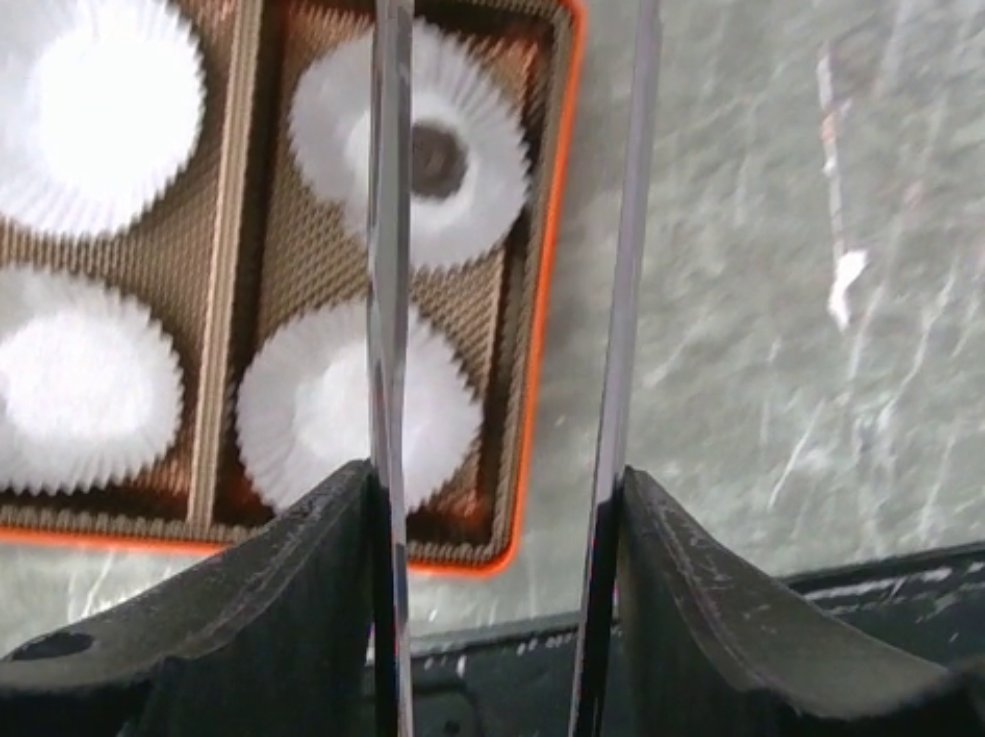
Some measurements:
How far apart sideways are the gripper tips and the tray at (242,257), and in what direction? About 9.3 cm to the left, I think.
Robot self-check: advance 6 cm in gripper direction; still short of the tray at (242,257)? yep
